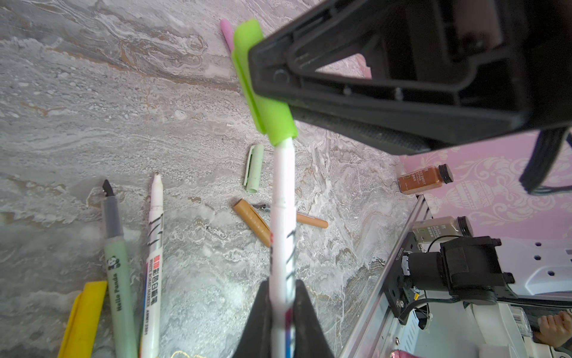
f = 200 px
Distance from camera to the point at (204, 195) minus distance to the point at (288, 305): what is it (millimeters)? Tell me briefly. Roughly 119 millimetres farther from the camera.
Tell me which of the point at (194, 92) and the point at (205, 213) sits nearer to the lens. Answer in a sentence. It looks like the point at (205, 213) is nearer.
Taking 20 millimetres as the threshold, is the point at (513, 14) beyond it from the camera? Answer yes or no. Yes.
